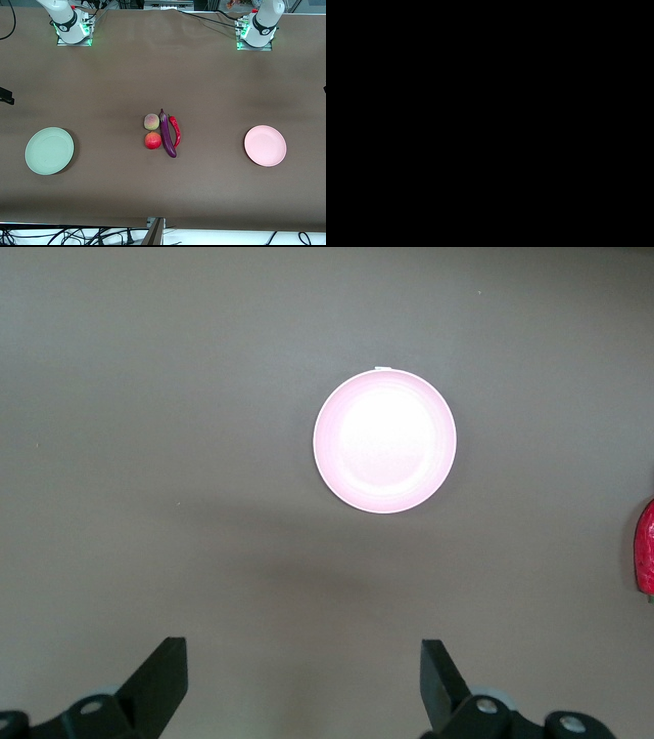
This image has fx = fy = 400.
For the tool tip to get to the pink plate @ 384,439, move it 3.4 inches to the right, 4.2 inches up and 16.2 inches forward.
